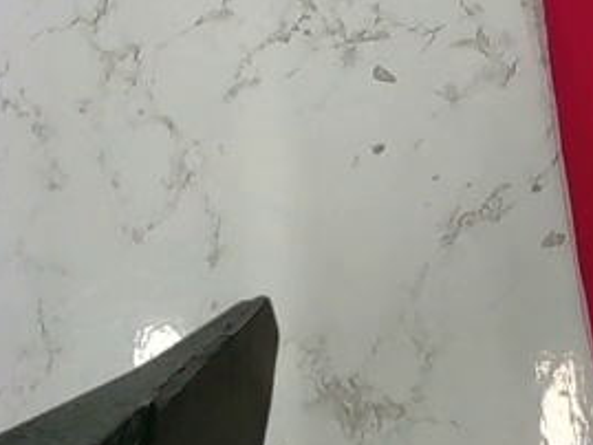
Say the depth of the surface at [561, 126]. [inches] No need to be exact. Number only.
15

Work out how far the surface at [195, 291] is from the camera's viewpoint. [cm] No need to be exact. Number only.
37

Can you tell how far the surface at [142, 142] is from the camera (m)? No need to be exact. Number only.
0.38

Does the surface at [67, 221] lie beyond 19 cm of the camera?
Yes.

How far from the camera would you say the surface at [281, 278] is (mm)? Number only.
366

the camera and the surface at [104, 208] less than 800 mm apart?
Yes.

